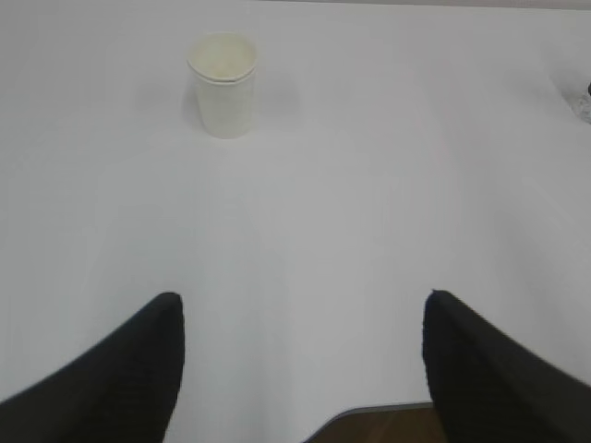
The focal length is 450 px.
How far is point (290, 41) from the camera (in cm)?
61.3
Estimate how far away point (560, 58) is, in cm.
63.6
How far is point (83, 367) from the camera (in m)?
0.080
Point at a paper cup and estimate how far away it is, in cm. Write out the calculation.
Location: (223, 60)
Edge pixels: (222, 32), (222, 137)
Span in pixels = 137 - 32 = 105 px
Physical span ~ 10.6 cm
Distance = focal length * physical span / span in pixels = 450 * 10.6 / 105 = 45.4 cm
